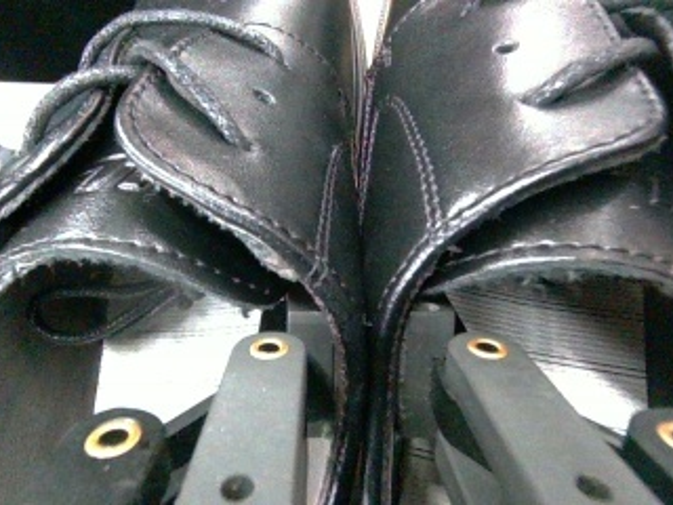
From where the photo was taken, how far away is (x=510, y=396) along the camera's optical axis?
65 mm

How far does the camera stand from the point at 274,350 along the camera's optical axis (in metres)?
0.076

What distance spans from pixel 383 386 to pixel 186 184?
0.164ft

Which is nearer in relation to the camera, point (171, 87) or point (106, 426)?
point (106, 426)

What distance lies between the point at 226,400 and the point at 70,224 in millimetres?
40

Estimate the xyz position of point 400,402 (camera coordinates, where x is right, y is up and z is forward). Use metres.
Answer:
(0.012, -0.028, 0.086)

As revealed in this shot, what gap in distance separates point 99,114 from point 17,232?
0.027m

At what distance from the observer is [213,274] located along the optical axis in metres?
0.079

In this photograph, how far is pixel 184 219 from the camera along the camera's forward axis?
0.261ft

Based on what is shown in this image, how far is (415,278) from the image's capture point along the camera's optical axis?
80 millimetres

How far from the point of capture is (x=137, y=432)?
0.058 metres

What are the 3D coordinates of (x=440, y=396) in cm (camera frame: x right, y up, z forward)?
(1.7, -2.4, 7.7)

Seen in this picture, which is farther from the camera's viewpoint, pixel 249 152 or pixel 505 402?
pixel 249 152

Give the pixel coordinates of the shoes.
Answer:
(343,158)

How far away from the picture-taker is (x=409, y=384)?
85 mm

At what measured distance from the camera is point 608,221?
0.072m
